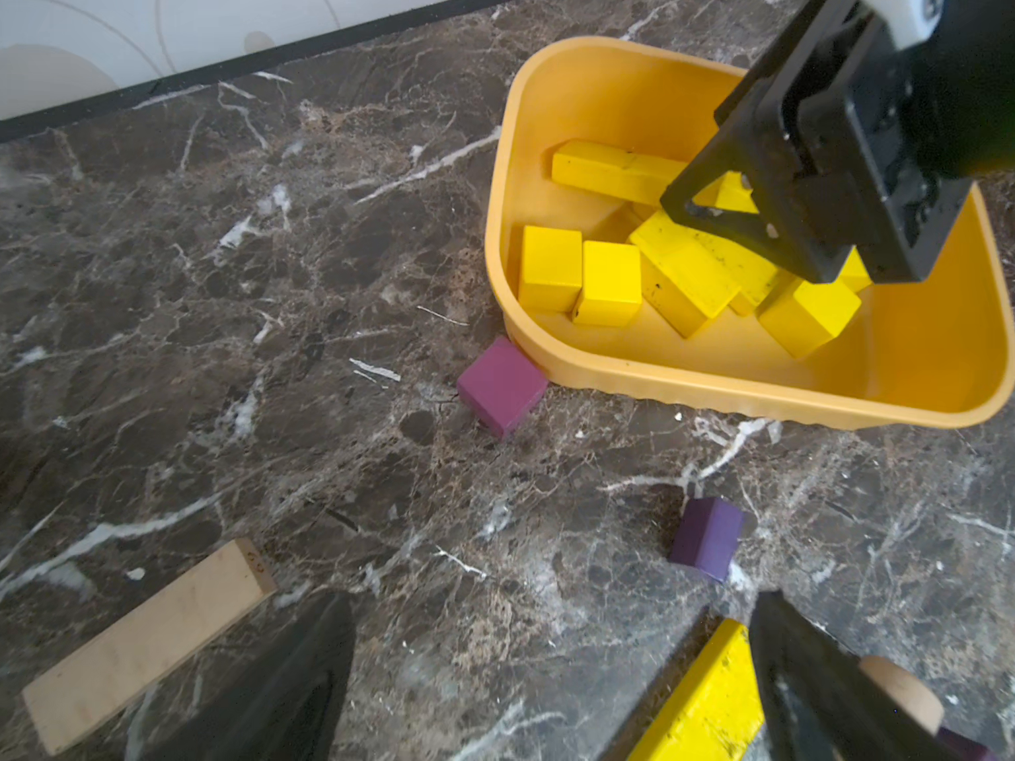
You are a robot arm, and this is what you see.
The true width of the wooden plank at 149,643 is 1.0 in.
